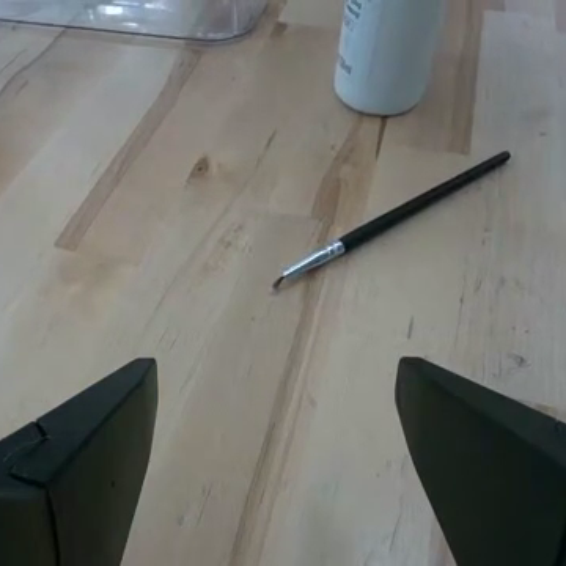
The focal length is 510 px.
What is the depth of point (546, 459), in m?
0.064
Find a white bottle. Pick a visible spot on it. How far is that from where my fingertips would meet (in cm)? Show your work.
Where the fingertips would meet: pixel (281, 377), depth: about 11.0 cm
White bottle: pixel (389, 41), depth: about 23.8 cm
Forward = object depth - fingertip depth = 23.8 - 11.0 = 12.8 cm
Right of the fingertips: about 6.3 cm
Down from the fingertips: about -13.5 cm
Total distance = sqrt(forward^2 + right^2 + down^2) = sqrt(12.8^2 + 6.3^2 + (-13.5)^2) = 19.6 cm
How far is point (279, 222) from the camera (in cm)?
22.7
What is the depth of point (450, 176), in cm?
23.8
